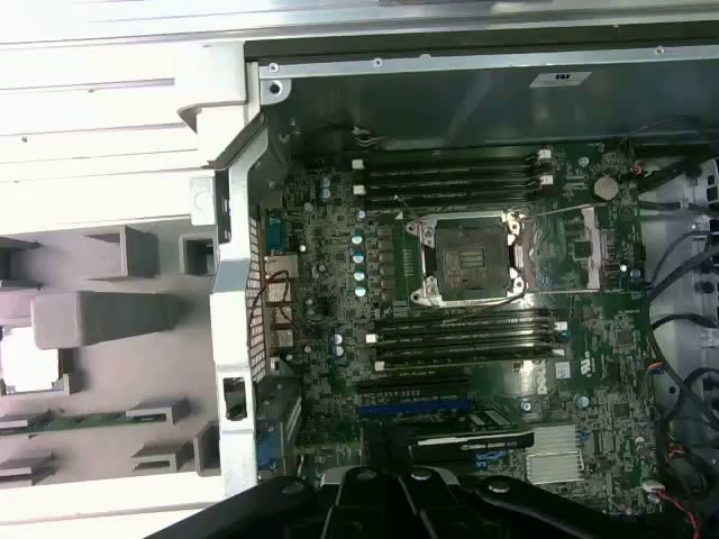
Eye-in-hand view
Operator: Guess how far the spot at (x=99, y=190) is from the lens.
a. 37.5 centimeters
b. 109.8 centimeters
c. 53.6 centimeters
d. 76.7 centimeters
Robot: a.
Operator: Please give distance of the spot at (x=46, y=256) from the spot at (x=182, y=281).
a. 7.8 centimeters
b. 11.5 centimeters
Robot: b.
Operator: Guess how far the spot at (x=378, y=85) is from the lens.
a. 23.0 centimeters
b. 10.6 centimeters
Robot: a.
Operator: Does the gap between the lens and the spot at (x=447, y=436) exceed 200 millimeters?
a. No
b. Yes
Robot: b.
